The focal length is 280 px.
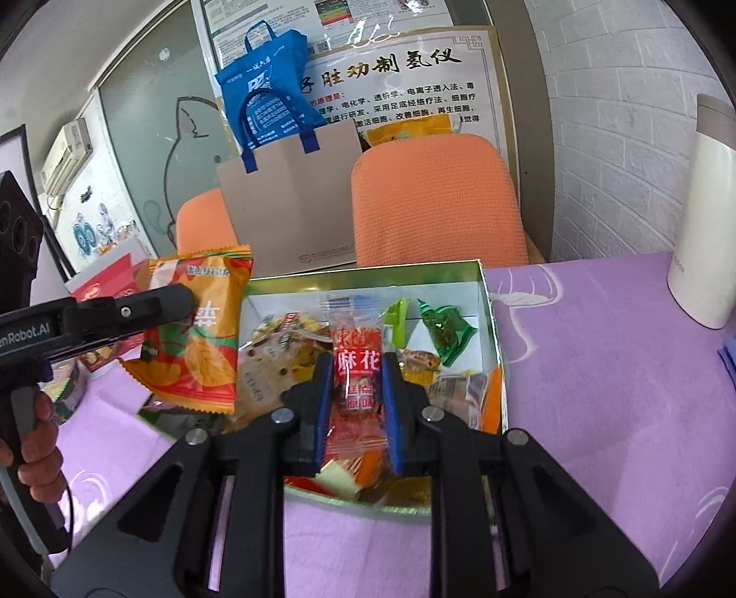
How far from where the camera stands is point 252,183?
0.690 metres

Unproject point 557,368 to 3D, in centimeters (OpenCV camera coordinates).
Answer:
(17.5, 6.8, 19.2)

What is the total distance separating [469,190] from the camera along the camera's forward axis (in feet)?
1.700

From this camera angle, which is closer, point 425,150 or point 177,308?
point 177,308

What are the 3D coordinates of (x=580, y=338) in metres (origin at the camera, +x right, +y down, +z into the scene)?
(0.216, 0.047, 0.205)

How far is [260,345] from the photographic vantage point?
221mm

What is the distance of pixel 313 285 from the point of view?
0.991ft

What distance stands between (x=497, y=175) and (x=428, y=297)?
0.394m

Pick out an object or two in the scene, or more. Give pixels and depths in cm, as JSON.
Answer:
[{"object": "red packet", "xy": [356, 368], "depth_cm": 11.1}, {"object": "poster", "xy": [414, 83], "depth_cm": 65.9}]

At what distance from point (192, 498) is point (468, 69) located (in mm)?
956

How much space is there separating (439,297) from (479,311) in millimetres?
42

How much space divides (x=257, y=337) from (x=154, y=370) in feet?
0.569

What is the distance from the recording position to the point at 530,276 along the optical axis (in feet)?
0.977

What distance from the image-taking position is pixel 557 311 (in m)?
0.241

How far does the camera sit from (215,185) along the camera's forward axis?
1035 millimetres

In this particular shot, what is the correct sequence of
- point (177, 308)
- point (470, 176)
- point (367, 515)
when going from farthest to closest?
1. point (470, 176)
2. point (367, 515)
3. point (177, 308)

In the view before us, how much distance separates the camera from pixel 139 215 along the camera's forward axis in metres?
1.203

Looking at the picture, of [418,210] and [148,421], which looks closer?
[148,421]
